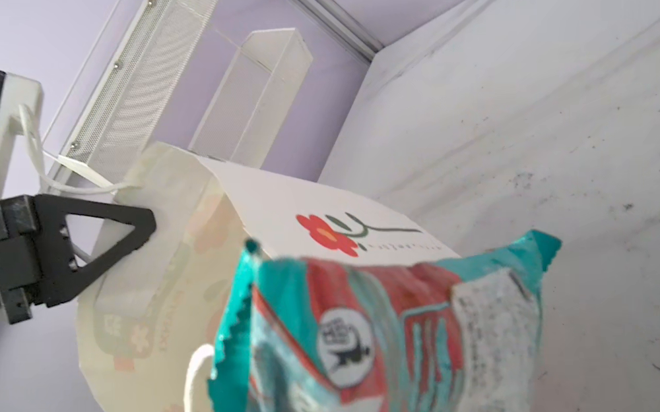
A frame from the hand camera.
Guess how far the point at (x=325, y=68) is from the lens. [m] Number only.
0.900
Looking at this photo, what's the depth of the point at (x=442, y=215), in m? Number only.
0.539
Any idea how far the point at (x=442, y=215) is from the point at (x=401, y=178), in m? Number only.
0.112
Could you check if the point at (x=35, y=198) is closer to the camera than 0.2 metres? (Y/N)
N
what is distance of the point at (x=573, y=76) to the camera
[m] Number only.
0.509
What is the distance between the point at (x=573, y=76) and the point at (x=325, y=68), measured point to point, in m? Number only.
0.476
How much deeper does the point at (x=401, y=178) sit in the image than the point at (x=639, y=188), in m? Number only.
0.241
